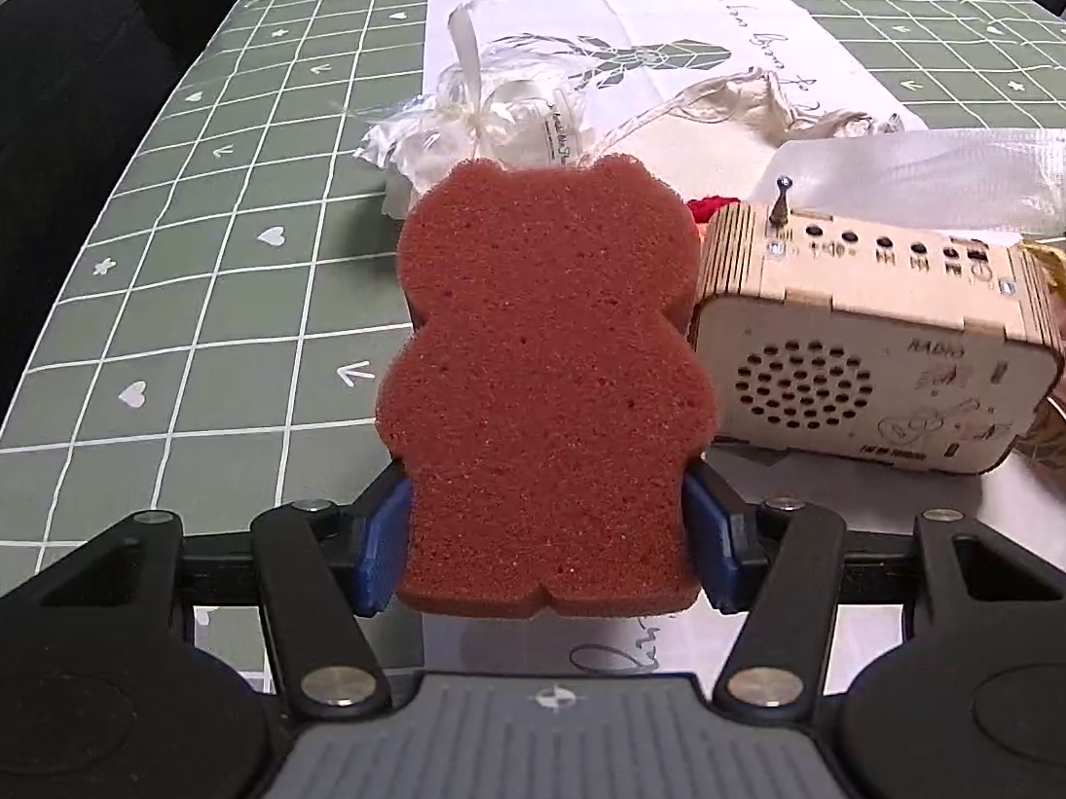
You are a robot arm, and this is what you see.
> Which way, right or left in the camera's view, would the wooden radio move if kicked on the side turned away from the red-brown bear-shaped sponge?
Left.
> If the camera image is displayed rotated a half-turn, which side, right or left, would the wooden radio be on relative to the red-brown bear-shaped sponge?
Left.
